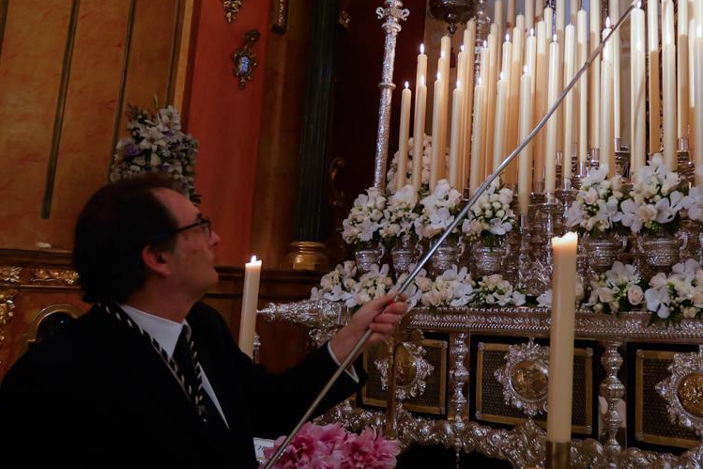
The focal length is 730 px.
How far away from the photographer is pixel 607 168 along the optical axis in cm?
265

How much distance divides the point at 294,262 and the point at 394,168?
1.34m

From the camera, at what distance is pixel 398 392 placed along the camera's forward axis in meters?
3.00

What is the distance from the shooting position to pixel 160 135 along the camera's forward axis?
14.2 ft

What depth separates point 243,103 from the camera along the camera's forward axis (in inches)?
191

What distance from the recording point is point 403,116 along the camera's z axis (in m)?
3.44

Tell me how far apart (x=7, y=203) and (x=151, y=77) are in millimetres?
1103

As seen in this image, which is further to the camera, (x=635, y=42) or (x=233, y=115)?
(x=233, y=115)

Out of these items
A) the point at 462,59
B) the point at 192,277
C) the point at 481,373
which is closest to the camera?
the point at 192,277

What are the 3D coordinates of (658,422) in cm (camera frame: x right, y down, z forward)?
(90, 55, 208)

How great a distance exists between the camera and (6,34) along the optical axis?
15.8ft

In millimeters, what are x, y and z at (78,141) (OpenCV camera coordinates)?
(-1656, -611, 4997)

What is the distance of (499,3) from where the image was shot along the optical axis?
3.39 meters

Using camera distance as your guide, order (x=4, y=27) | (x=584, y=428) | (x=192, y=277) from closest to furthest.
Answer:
(x=192, y=277) → (x=584, y=428) → (x=4, y=27)

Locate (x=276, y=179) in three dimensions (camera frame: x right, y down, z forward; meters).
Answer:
(-0.45, -0.37, 4.86)

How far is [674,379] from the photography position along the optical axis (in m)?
2.03

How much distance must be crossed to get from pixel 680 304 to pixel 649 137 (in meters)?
0.86

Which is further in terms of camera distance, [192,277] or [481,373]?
[481,373]

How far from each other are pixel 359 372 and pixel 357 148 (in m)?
3.63

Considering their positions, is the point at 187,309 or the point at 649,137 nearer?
the point at 187,309

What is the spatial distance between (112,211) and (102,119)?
3.67m

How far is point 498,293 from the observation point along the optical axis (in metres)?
2.67

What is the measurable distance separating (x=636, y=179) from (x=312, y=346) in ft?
6.81
